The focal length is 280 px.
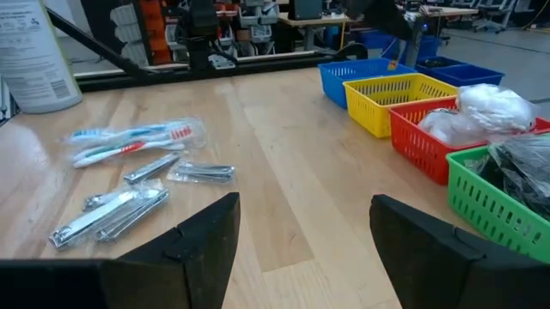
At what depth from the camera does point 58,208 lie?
11.63 inches

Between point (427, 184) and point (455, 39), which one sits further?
point (455, 39)

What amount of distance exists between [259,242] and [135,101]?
1.454 feet

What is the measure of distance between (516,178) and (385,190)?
0.372ft

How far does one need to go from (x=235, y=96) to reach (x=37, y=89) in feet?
1.152

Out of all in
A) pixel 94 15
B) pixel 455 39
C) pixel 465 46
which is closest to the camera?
pixel 94 15

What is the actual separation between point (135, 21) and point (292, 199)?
102.61 inches

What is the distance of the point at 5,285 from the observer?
35 millimetres

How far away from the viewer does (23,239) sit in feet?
0.856

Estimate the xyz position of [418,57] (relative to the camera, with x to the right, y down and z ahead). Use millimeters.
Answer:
(1582, -1093, 3074)

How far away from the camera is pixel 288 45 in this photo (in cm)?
310.4

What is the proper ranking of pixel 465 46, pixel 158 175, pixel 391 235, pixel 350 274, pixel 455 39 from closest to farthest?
1. pixel 391 235
2. pixel 350 274
3. pixel 158 175
4. pixel 465 46
5. pixel 455 39

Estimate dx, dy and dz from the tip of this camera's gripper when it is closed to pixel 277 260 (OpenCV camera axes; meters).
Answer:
(-0.010, 0.070, 0.127)

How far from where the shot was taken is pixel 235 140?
0.411 meters

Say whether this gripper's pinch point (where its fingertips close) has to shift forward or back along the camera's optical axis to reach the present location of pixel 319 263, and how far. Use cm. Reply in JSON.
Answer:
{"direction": "forward", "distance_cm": 12.3}

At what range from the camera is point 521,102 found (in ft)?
0.940

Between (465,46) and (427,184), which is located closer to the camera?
(427,184)

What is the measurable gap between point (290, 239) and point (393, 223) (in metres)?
0.178

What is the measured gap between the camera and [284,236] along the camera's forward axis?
25.7 centimetres

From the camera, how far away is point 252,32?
2.103 m

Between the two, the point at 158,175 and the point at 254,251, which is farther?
the point at 158,175

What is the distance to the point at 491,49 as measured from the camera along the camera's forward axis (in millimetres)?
4085

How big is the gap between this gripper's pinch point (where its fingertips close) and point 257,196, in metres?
0.200

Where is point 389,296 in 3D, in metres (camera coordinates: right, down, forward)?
(0.084, 0.105, 0.206)

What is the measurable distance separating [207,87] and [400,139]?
0.418 metres

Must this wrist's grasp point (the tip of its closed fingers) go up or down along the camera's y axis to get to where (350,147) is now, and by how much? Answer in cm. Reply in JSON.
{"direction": "up", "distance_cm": 3.1}

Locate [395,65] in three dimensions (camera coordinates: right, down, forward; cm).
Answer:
(23.4, -17.8, 54.5)
